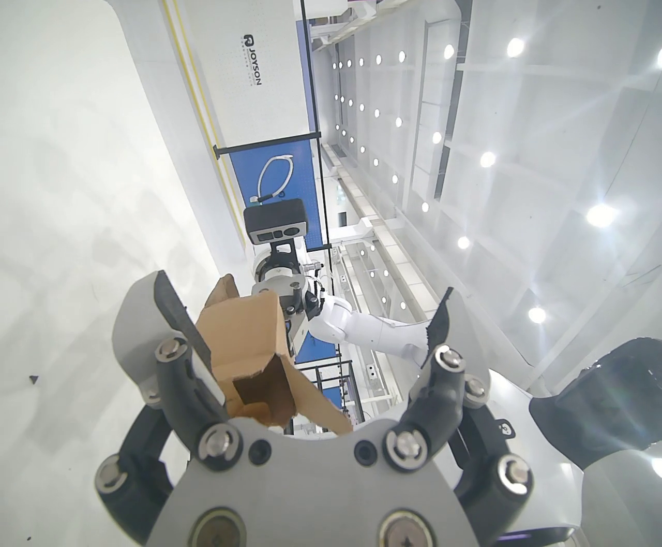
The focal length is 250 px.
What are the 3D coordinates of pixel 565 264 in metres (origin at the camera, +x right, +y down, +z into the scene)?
(3.520, -0.196, 3.297)

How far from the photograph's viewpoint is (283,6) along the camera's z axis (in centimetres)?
202.1

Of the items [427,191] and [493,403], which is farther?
[427,191]

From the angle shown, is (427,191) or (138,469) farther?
(427,191)

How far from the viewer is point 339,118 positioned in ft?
24.812

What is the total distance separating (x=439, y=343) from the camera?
94mm

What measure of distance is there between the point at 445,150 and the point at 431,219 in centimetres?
146.1

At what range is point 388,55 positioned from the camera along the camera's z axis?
17.866 feet

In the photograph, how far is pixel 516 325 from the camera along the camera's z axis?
4162 mm

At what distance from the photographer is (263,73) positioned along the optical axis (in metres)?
2.330

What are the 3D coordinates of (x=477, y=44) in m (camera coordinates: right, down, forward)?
(2.524, -3.666, 3.552)

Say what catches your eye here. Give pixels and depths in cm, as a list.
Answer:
- carton (247, 337): 19.5 cm

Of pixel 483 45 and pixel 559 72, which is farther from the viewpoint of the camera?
pixel 483 45

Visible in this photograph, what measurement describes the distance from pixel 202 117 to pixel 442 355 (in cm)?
319.7

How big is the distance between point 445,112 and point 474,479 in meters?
6.041

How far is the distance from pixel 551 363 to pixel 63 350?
5408 mm

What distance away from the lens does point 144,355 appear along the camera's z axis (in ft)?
0.259

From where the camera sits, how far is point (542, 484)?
32.3 cm
